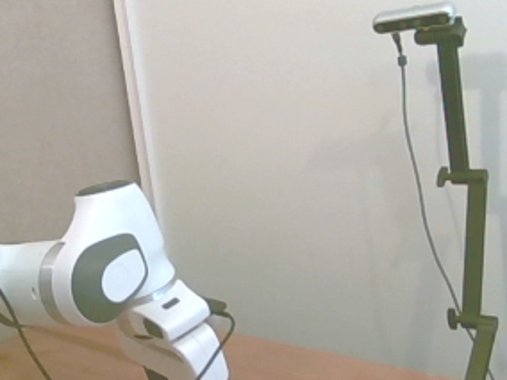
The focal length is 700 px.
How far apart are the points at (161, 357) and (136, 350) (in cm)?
6.6
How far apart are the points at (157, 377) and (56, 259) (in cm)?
26.9
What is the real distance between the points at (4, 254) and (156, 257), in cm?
16.9
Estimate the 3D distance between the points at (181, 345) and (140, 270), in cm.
9.8
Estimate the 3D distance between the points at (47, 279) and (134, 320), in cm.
13.0
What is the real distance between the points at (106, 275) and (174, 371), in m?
0.185
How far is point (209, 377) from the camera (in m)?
0.790
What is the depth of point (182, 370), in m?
0.816
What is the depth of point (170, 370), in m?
0.846
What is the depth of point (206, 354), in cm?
78.8
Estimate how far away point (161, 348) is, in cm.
84.6
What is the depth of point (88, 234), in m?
0.742
